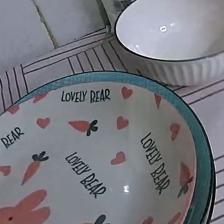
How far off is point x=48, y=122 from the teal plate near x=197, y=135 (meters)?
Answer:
around 0.119 meters
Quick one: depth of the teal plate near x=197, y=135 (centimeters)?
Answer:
around 15.8 centimeters
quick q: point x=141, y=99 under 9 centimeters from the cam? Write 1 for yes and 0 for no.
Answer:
0
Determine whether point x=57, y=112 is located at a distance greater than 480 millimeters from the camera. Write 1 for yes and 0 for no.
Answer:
0
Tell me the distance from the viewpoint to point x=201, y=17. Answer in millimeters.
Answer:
around 303 millimeters
